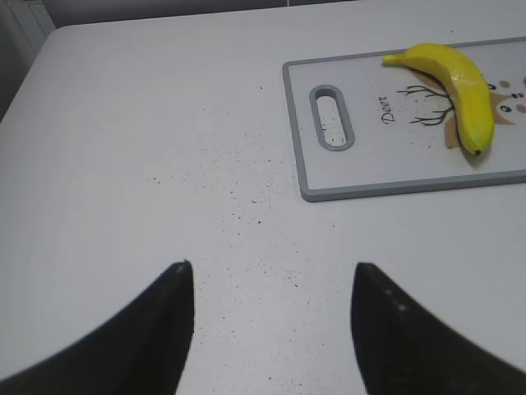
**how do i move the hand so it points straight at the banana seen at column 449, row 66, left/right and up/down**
Translate 8in right and 1in up.

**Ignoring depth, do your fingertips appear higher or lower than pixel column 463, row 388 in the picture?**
The fingertips are higher in the picture.

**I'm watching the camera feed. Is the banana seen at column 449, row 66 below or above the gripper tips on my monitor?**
The banana seen at column 449, row 66 appears above the gripper tips in the frame.

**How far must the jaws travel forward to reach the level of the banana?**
Roughly 15in.

